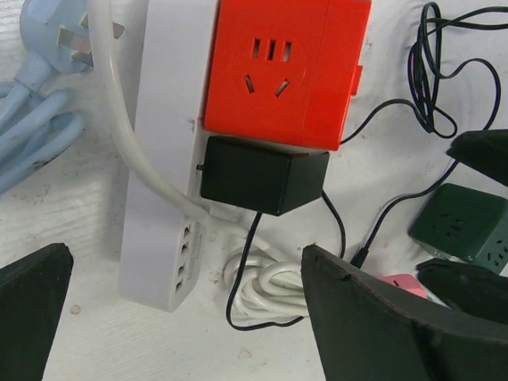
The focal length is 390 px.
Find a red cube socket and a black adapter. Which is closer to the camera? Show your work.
Red cube socket: pixel (290, 35), depth ~ 15.4 cm
Black adapter: pixel (264, 179), depth ~ 18.1 cm
Depths: 15.4 < 18.1
Answer: red cube socket
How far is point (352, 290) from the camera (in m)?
0.098
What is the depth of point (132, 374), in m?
0.273
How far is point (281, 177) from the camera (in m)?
0.177
